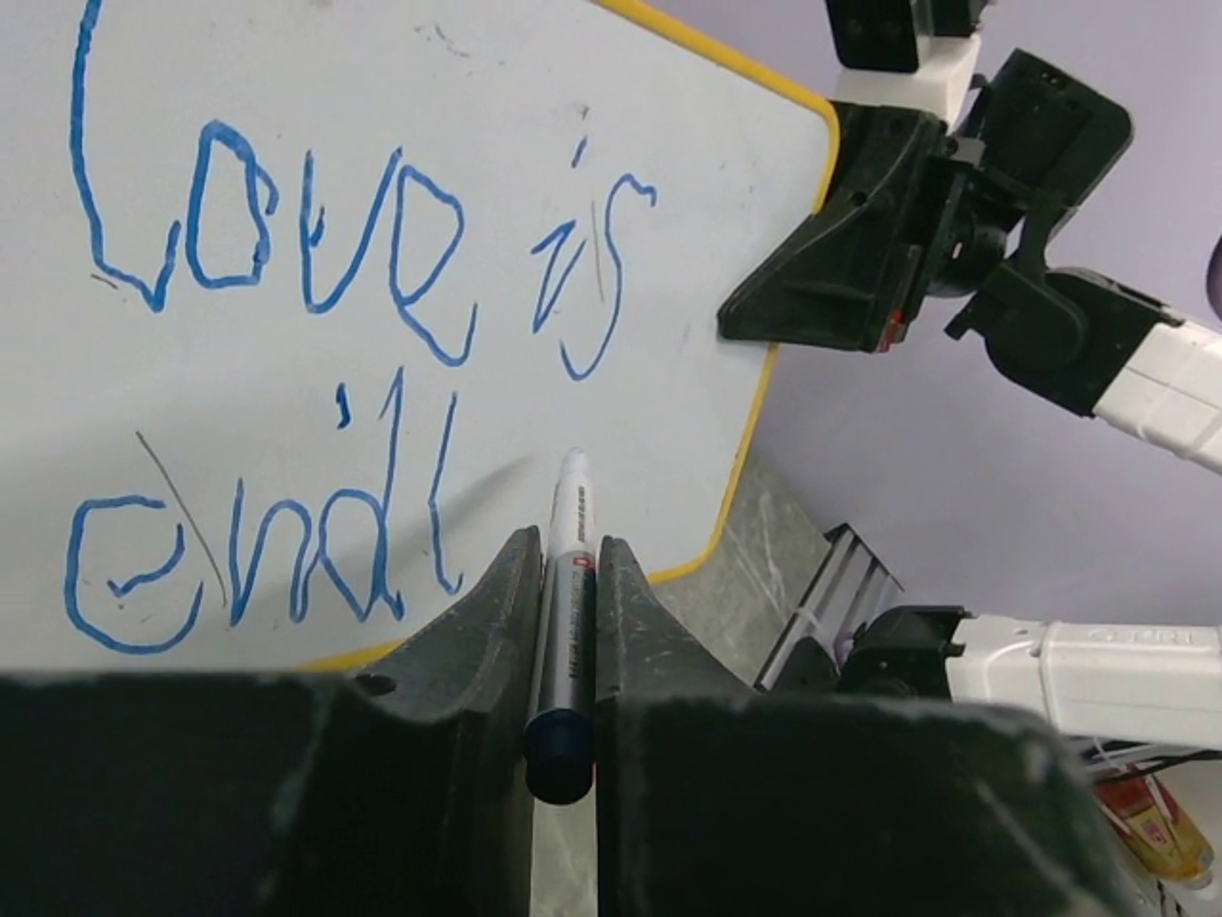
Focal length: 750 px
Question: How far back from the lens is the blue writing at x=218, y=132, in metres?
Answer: 0.161 metres.

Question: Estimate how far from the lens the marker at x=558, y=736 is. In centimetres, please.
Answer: 9.2 centimetres.

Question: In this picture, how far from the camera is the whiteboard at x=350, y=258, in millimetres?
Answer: 191 millimetres.

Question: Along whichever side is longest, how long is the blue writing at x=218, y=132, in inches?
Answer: 1.3 inches.

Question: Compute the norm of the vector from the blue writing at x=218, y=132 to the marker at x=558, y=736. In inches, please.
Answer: 5.9 inches.

